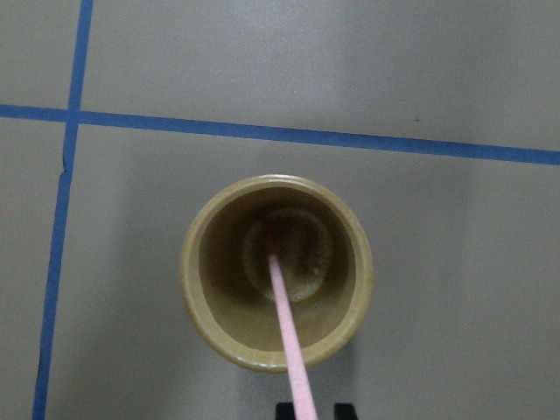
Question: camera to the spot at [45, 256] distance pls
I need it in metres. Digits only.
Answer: 0.308

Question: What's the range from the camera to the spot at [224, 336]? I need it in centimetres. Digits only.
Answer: 17.5

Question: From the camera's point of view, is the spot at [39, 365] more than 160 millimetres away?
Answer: yes

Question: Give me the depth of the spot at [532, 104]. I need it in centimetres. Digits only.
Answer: 28.8

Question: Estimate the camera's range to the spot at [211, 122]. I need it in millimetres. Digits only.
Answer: 303

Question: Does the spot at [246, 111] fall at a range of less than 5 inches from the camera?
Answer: no

